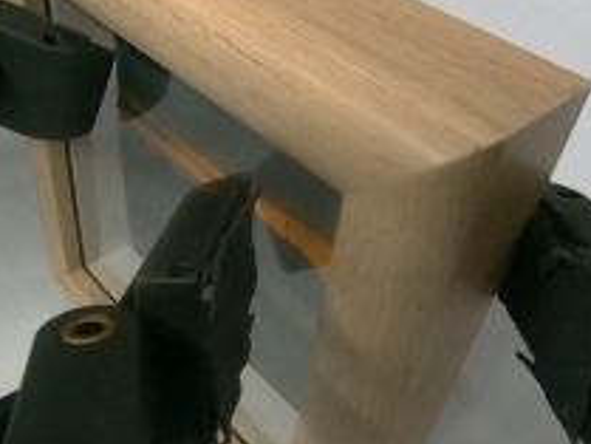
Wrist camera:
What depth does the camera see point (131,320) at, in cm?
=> Approximately 6.7 cm
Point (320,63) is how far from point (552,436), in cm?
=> Approximately 13.3 cm
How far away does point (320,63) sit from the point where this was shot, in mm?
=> Approximately 67 mm
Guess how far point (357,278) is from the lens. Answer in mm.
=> Approximately 70 mm
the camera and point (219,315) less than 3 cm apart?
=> Nope
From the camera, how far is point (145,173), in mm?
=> Approximately 128 mm
